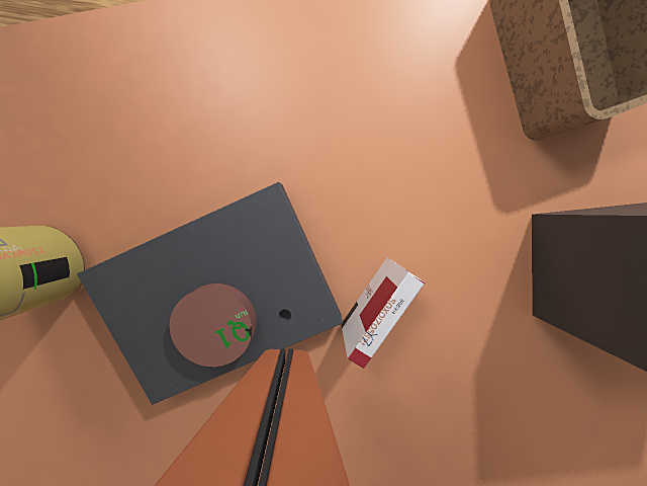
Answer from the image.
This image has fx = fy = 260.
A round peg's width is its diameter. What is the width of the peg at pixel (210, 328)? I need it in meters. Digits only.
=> 0.051
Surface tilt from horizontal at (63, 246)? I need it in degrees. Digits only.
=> 90
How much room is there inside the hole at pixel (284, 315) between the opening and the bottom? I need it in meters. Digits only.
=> 0.006
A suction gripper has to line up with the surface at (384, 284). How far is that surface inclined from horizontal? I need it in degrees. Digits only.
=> 90
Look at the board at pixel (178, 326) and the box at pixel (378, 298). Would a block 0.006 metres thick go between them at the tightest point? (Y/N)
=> N
